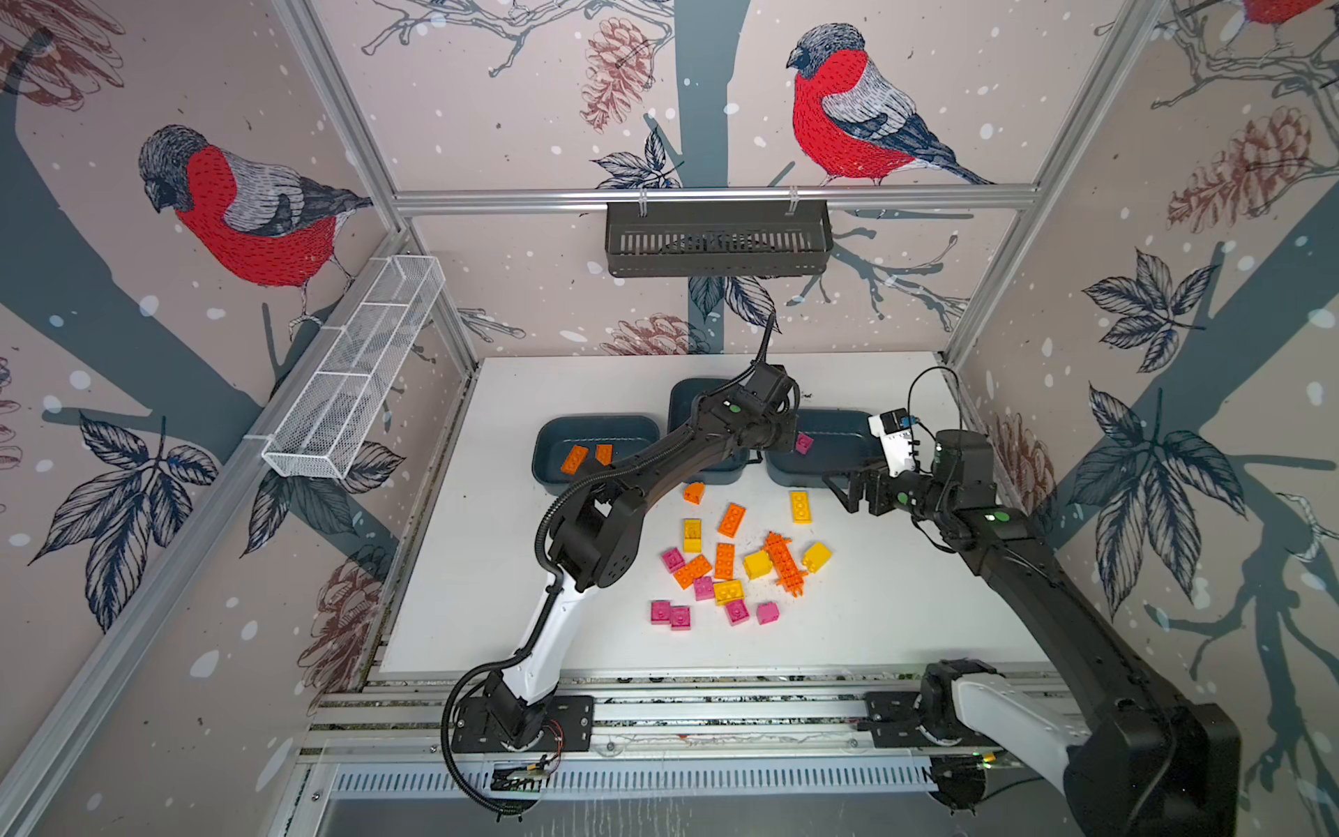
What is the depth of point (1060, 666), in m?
0.47
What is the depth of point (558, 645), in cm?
61.0
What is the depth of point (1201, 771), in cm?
38.8
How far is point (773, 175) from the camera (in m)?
0.98
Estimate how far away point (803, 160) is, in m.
0.94
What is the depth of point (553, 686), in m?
0.66
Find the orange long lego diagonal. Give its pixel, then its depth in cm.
(699, 566), 89.7 cm
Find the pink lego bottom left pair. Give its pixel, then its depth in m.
(681, 616), 0.849 m
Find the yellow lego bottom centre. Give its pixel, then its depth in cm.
(727, 591), 87.1 cm
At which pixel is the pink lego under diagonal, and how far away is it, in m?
(704, 585), 0.872 m
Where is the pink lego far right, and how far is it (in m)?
(768, 612), 0.843 m
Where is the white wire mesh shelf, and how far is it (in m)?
(319, 434), 0.713 m
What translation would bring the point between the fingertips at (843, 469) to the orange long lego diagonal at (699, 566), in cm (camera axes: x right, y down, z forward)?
-23.1, 18.2, 8.0
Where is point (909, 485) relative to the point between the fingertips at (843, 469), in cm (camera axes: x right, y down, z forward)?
5.4, 0.6, -11.8
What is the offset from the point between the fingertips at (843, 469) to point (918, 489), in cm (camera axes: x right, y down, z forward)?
6.1, 1.0, -13.2
